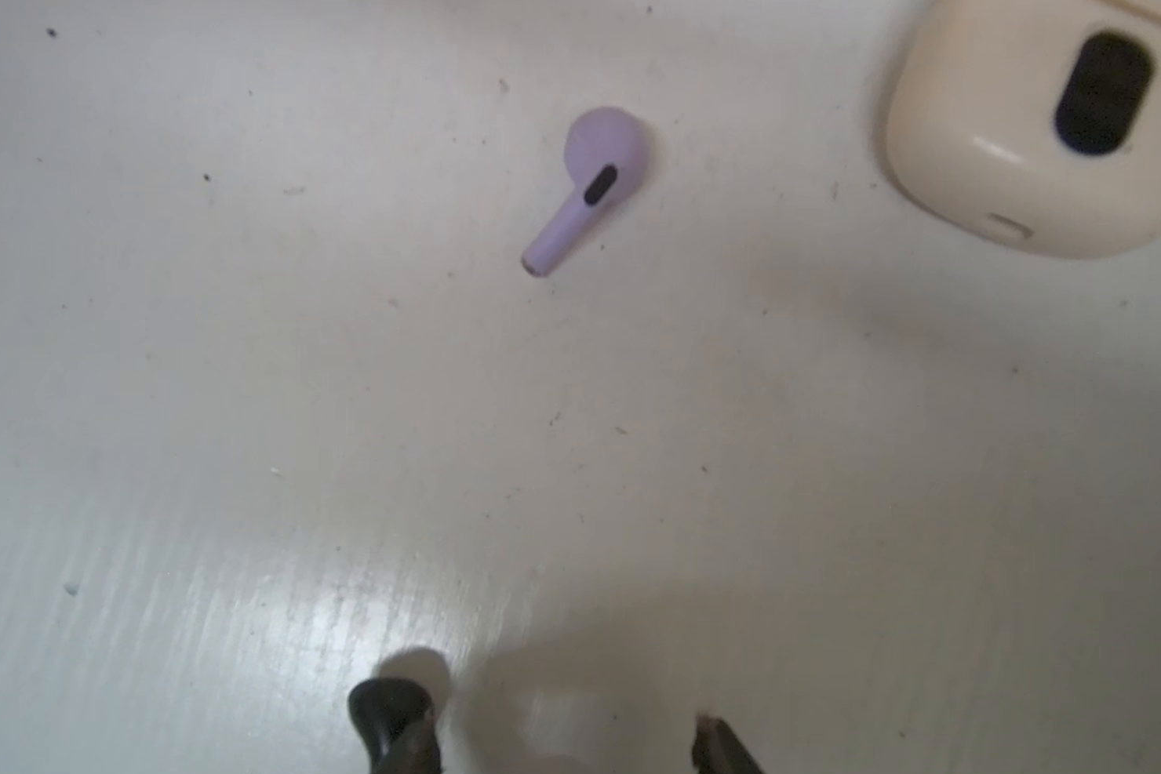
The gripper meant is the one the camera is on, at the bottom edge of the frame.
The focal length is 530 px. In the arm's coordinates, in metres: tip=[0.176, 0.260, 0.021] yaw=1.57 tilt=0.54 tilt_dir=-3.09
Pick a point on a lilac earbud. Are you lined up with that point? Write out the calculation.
Lilac earbud: pixel (606, 155)
Going straight down, the gripper lands at: (563, 726)
Error right in the image ~ 0.008 m
Error up in the image ~ 0.108 m
Image right, in the arm's axes = (cos(yaw), sin(yaw)) = (cos(1.57), sin(1.57)) = (0.001, 1.000)
Image up, in the arm's axes = (-sin(yaw), cos(yaw)) = (-1.000, 0.001)
Move = error right * image right + error up * image up = 0.008 * (0.001, 1.000) + 0.108 * (-1.000, 0.001) = (-0.108, 0.008) m
Goal = tip + move = (0.176, 0.260) + (-0.108, 0.008) = (0.068, 0.268) m
Length of the move = sqrt((-0.108)**2 + 0.008**2) = 0.108 m
Lined up (within 0.02 m)? 0.108 >= 0.02, so no
